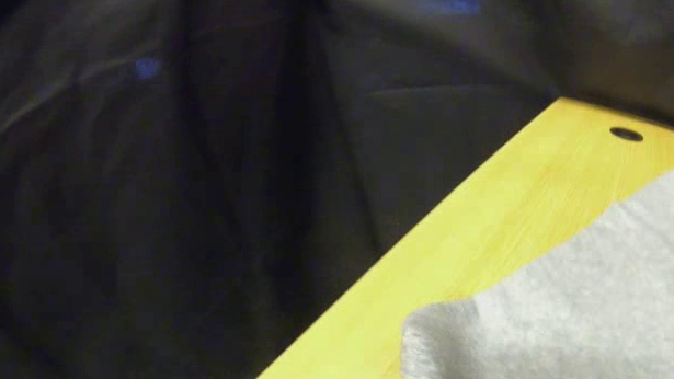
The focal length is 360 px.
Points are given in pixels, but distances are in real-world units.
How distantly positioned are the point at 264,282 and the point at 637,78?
0.733 metres

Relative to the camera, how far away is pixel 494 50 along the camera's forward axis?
515 millimetres

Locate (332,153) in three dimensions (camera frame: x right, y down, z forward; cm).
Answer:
(-1.0, -7.8, 67.5)

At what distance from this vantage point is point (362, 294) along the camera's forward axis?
226 millimetres

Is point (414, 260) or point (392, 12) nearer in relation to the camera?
point (414, 260)

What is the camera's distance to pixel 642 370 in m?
0.109

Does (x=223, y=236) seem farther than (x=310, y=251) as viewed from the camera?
No

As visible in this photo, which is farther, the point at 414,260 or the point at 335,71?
the point at 335,71

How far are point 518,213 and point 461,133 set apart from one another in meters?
0.381

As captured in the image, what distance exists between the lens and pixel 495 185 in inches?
12.42

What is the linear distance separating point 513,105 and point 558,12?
0.712 feet

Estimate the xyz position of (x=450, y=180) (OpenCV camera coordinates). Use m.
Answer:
(0.225, -0.025, 0.674)

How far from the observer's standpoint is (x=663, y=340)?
0.387 ft

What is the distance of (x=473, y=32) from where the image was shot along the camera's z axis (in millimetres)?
509

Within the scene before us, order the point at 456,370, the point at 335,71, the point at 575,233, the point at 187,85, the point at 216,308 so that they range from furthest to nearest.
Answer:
the point at 335,71
the point at 216,308
the point at 187,85
the point at 575,233
the point at 456,370

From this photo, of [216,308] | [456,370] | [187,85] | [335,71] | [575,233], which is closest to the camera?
[456,370]

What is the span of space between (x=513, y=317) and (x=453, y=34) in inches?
20.86

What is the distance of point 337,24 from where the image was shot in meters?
0.561

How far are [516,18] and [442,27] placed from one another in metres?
0.125

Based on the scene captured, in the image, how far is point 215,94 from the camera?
431mm

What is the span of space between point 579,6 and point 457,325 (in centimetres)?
55.6

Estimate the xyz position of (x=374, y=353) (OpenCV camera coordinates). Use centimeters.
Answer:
(1.8, 10.6, 18.1)

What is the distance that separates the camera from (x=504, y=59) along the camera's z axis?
517 millimetres
